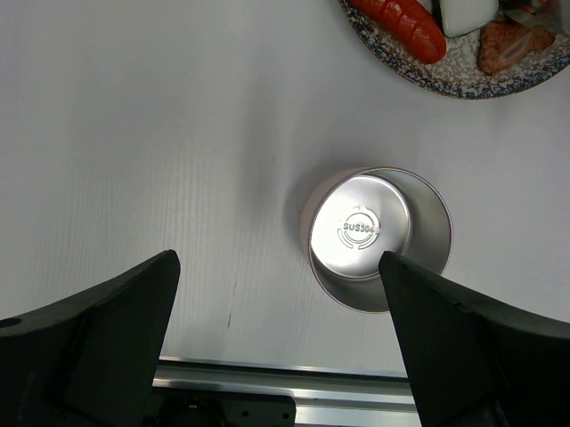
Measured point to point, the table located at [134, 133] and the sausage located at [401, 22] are 0.237 m apart.
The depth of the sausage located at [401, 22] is 0.272 m.
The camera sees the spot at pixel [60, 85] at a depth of 0.283 m.
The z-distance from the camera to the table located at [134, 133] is 0.294 m.
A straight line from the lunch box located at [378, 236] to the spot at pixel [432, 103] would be 0.131 m long.
